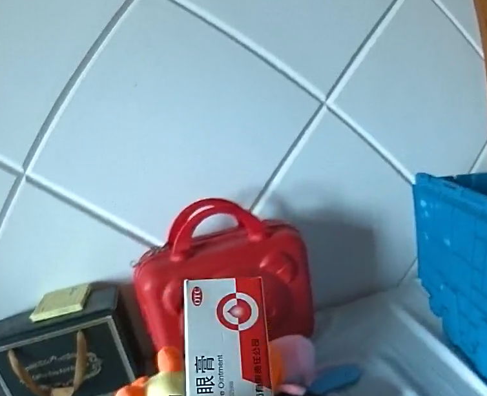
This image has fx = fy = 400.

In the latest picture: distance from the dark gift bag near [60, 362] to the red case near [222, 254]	13 inches
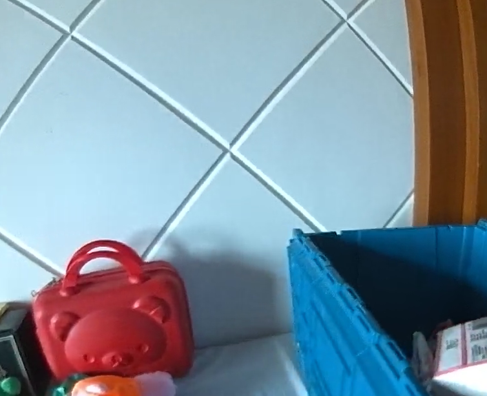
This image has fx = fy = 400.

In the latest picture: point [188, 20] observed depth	30 inches
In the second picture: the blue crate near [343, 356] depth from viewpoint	14 inches
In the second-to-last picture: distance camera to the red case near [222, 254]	24 inches
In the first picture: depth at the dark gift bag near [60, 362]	23 inches
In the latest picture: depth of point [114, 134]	30 inches
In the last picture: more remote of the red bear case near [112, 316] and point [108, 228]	point [108, 228]
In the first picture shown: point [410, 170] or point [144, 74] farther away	point [410, 170]
